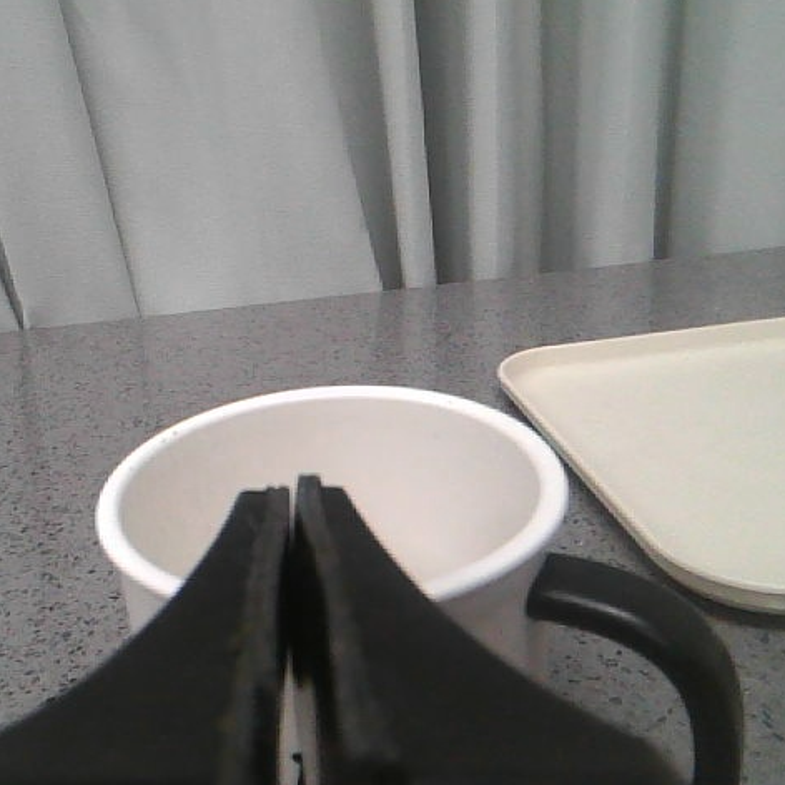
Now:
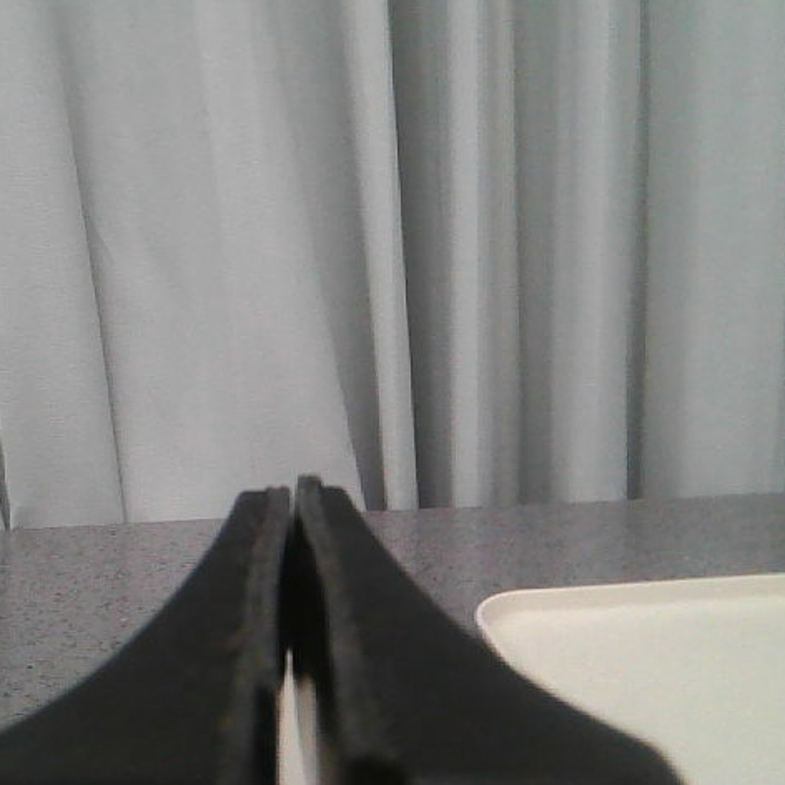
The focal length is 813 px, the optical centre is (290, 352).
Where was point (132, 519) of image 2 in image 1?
[146, 312]
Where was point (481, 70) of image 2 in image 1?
out of view
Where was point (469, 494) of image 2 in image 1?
[490, 266]
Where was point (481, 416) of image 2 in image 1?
[501, 183]
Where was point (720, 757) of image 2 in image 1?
[751, 482]
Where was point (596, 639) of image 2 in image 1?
[621, 386]
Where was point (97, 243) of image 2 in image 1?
[73, 15]
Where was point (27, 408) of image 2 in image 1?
[24, 204]
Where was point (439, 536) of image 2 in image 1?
[459, 307]
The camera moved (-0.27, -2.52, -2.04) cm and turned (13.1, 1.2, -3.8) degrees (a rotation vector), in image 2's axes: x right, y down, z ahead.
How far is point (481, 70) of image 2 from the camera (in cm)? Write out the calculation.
Match in image 1: out of view, so can't triangulate
Depth by eye ≈ 63.0 cm
